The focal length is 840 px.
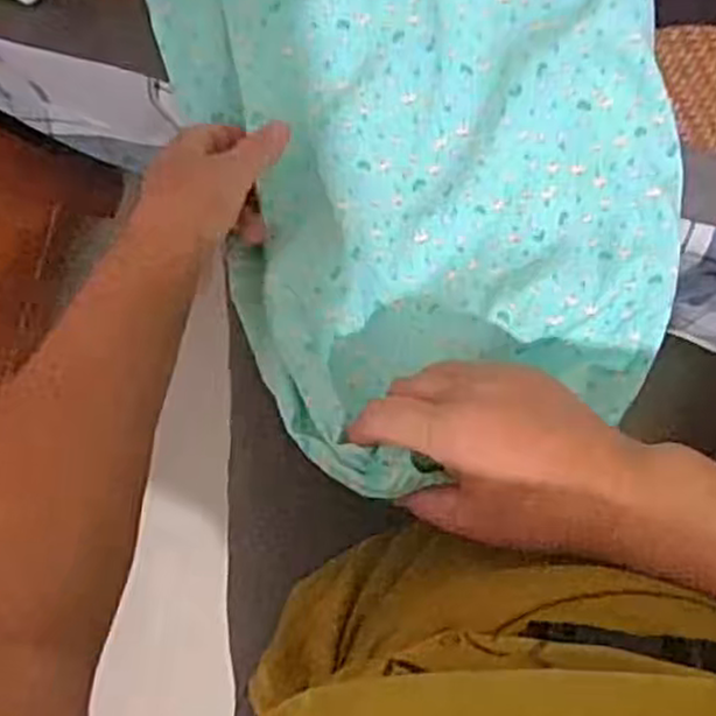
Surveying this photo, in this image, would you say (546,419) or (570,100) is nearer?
(546,419)

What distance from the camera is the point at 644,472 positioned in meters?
0.328

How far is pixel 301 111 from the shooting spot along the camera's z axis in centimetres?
51.6

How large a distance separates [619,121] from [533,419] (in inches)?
8.62

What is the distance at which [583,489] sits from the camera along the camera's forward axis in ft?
1.100

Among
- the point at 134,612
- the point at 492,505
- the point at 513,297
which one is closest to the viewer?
the point at 492,505

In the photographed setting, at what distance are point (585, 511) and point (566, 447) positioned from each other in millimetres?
27

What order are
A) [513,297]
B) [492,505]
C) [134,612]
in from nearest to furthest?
[492,505] < [513,297] < [134,612]

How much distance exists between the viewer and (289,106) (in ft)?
1.688

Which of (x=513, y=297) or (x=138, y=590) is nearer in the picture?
(x=513, y=297)

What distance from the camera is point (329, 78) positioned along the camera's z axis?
0.520m

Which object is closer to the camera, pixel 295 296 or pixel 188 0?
pixel 295 296

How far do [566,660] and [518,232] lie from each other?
0.285m

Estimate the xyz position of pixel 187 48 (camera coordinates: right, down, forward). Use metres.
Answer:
(-0.102, -0.188, 0.523)

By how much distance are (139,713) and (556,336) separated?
12.97 inches

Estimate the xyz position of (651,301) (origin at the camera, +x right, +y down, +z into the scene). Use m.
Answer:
(0.175, -0.034, 0.486)

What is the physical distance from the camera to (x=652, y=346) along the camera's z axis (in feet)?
1.620

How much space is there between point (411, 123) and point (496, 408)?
226mm

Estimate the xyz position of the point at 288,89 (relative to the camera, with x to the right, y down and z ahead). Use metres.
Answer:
(-0.040, -0.163, 0.516)

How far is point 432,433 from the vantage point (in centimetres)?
35.7

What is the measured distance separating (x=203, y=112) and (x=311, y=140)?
0.239 feet

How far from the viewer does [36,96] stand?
66.8 centimetres

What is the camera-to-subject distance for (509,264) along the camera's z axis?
0.492 metres
